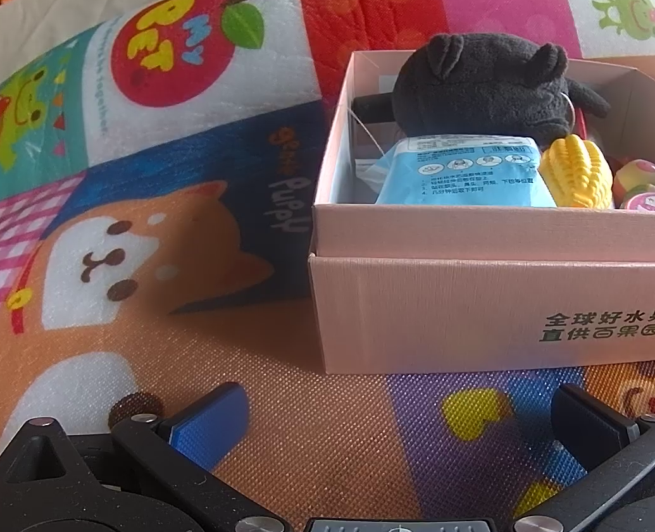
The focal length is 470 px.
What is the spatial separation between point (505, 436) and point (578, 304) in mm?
50

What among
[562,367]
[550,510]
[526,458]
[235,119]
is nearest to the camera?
[550,510]

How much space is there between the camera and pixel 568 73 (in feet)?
0.88

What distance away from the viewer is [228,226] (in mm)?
261

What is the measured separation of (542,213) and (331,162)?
7.6 cm

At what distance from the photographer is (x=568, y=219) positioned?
12.2cm

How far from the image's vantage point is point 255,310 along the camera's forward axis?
203 millimetres

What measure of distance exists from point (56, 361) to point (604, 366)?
232 millimetres

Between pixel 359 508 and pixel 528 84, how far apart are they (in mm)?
192

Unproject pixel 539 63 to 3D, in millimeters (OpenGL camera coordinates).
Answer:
(95, 96, -189)

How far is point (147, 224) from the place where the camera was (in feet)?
0.89

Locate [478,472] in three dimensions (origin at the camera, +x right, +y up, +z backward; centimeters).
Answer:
(4.5, -6.4, -13.1)

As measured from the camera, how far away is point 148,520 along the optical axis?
6.1 cm

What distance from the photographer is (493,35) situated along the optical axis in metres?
0.20

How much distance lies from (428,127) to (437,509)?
0.17m

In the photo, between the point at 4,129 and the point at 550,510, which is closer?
the point at 550,510

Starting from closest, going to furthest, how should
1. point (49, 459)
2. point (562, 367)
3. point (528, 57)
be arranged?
point (49, 459), point (562, 367), point (528, 57)

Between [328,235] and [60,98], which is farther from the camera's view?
[60,98]

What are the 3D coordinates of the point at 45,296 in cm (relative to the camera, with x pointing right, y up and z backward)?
(-15.5, -1.5, -22.5)

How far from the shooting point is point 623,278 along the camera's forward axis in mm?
130

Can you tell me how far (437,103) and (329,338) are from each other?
12.9 cm

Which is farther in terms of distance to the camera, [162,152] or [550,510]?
[162,152]

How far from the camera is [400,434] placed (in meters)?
0.15
